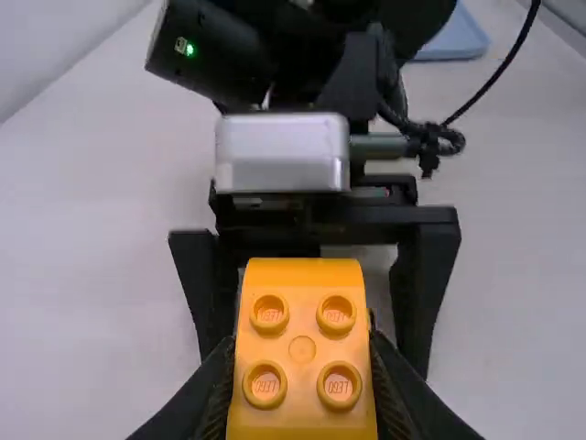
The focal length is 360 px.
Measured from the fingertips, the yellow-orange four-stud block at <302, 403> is 1.8 centimeters away.
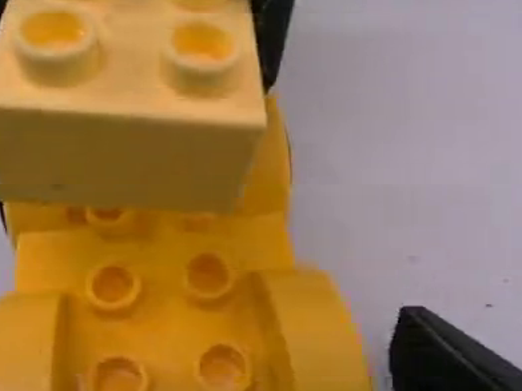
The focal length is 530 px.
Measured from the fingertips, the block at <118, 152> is 4.8 centimeters away.
